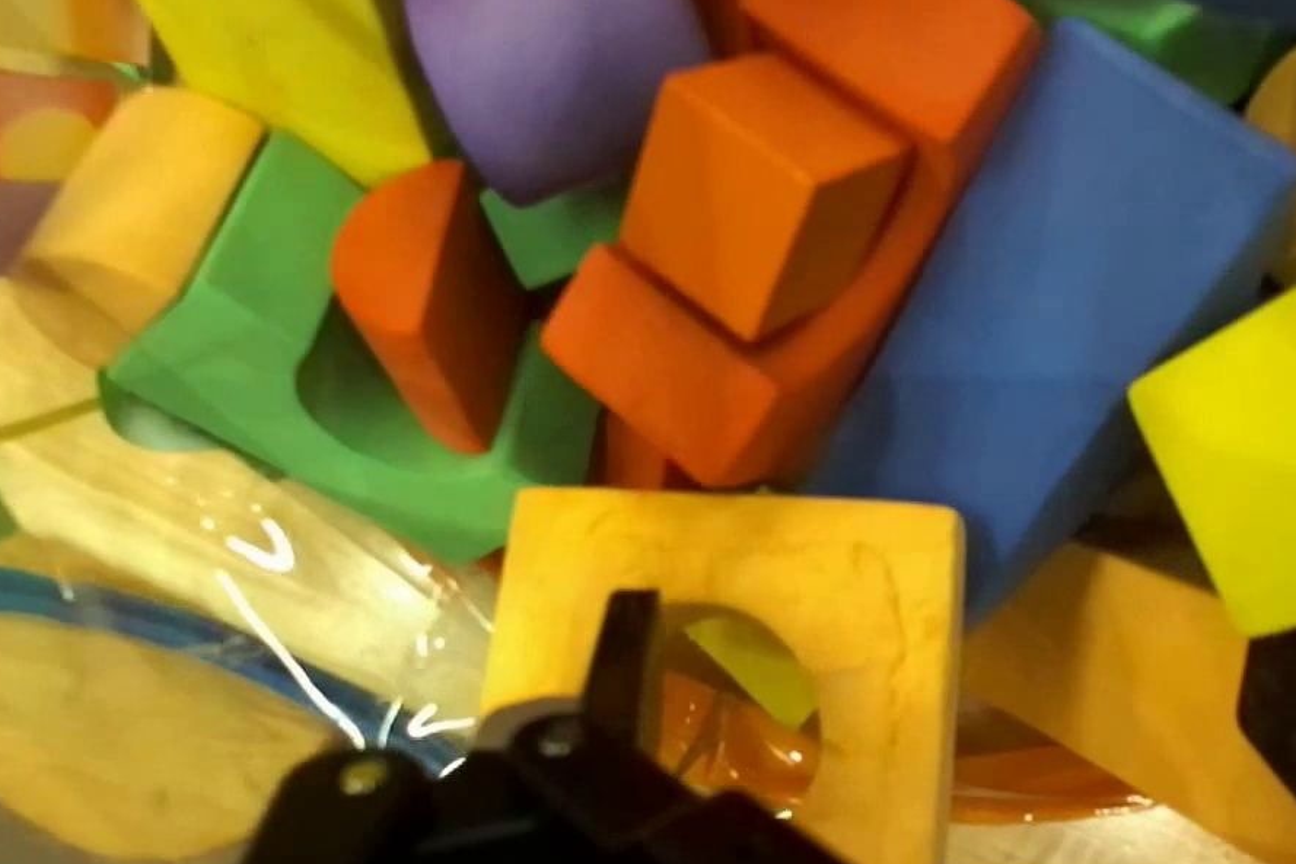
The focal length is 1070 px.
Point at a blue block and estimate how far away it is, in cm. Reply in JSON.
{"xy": [1113, 242], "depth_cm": 14.0}
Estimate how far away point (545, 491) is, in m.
0.18
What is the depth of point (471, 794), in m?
0.11
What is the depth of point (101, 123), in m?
0.18
